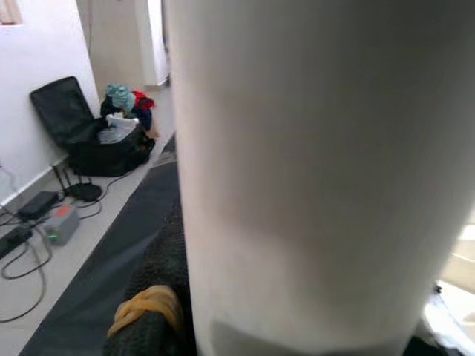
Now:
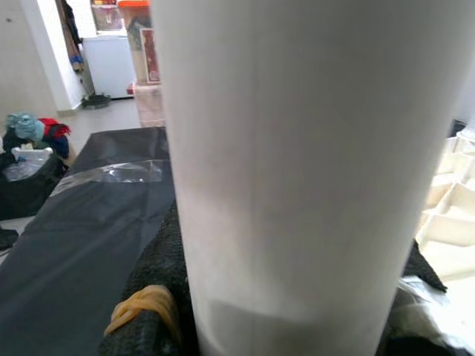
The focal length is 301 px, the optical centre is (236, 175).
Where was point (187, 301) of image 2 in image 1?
moved
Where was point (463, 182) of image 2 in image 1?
out of view
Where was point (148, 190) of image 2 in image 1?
hidden
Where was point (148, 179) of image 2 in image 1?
hidden
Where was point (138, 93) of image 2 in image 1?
hidden
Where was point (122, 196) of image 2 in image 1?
hidden
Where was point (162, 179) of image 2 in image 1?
hidden
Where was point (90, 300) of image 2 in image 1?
hidden
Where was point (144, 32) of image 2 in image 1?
hidden
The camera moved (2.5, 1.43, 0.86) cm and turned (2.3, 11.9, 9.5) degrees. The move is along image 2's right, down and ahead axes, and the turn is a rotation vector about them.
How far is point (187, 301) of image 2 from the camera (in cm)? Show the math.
In image 1: it moved, so can't triangulate
Estimated depth ≈ 6.6 cm
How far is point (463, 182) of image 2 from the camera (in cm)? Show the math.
In image 1: out of view, so can't triangulate
Estimated depth ≈ 38.0 cm
